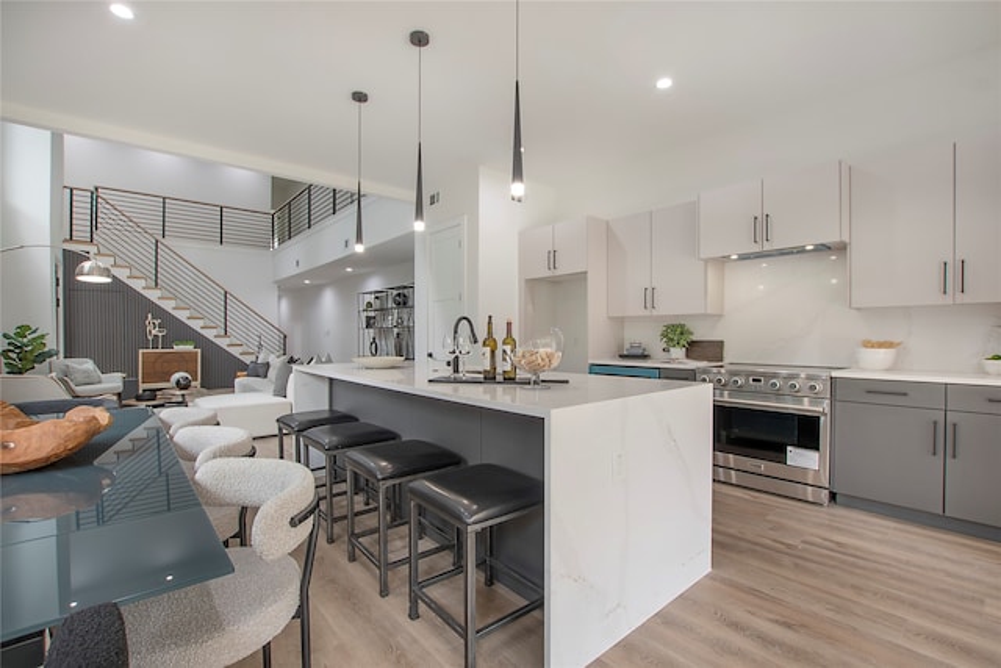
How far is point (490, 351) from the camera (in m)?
2.406
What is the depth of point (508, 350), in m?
2.314
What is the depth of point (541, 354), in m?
2.092
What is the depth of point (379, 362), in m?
3.299
